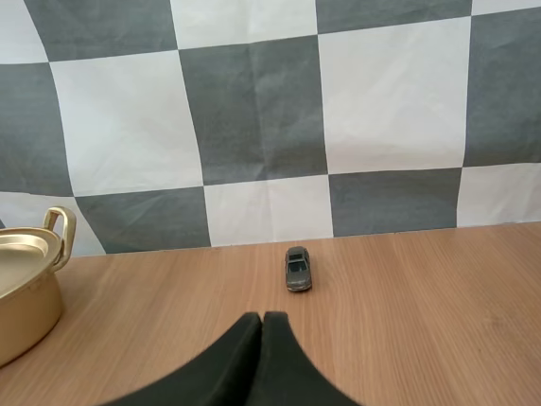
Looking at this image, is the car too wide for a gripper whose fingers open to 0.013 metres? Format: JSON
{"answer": true}

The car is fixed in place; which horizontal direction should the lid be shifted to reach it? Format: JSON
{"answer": "right"}

